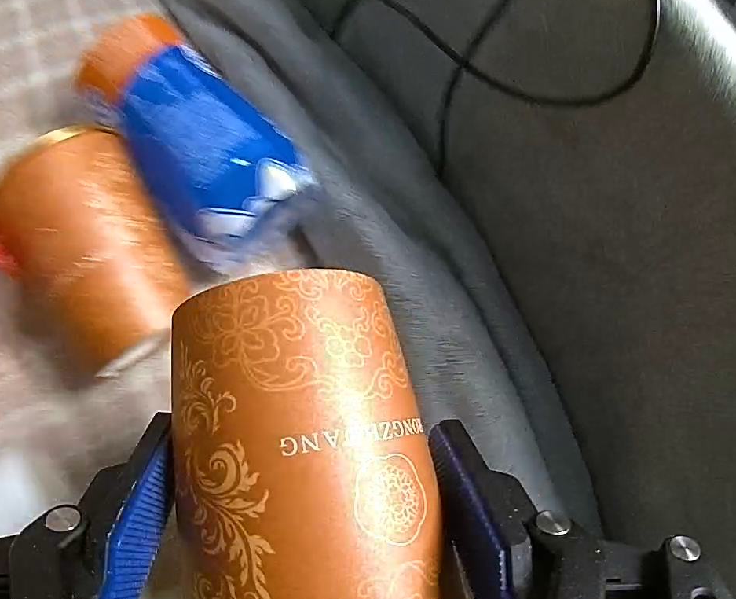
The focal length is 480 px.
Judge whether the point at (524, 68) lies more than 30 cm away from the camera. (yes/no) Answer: No
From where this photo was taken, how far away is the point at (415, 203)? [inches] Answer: 8.7 in
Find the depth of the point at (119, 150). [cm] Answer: 16.7 cm
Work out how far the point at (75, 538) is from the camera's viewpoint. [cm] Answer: 6.3 cm
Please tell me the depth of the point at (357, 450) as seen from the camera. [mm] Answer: 84 mm
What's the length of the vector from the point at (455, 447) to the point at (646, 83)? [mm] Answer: 133 mm
